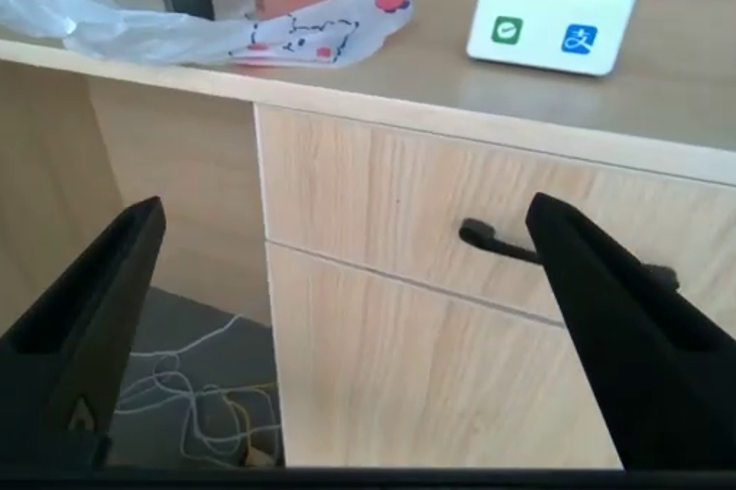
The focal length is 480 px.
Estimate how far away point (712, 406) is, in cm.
6.7
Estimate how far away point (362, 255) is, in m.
0.396
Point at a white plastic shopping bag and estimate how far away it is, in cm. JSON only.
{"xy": [180, 39], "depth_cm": 28.7}
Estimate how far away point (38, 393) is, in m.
0.066
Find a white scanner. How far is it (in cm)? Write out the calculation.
Pixel: (553, 13)
Endpoints: (478, 3), (627, 24)
Size in pixels = sqrt((627 - 478)**2 + (24 - 3)**2) = 150 px
Physical size ~ 9.3 cm
Depth = focal length * physical size / size in pixels = 480 * 9.3 / 150 = 29.8 cm
